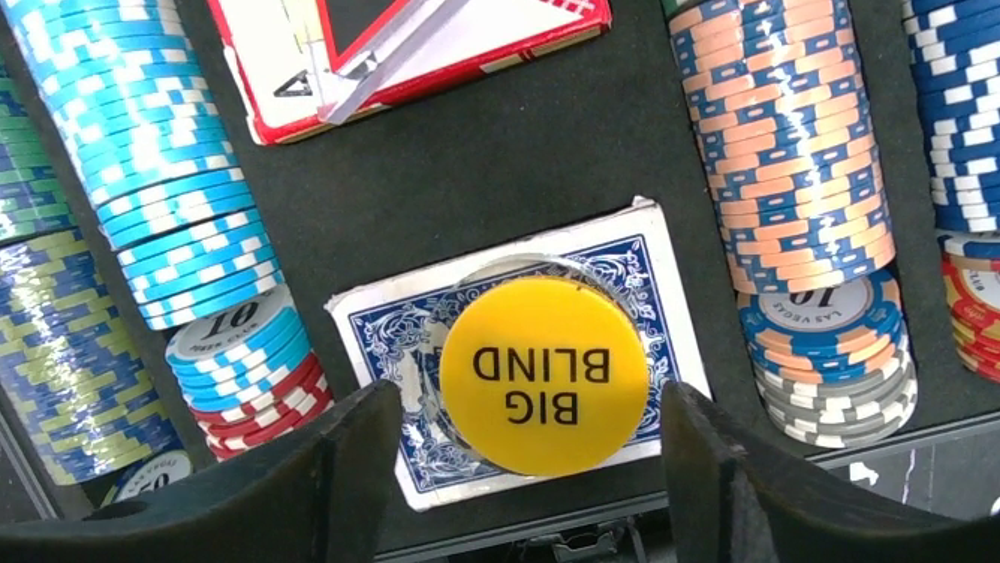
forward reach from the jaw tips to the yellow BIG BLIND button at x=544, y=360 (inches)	0.3
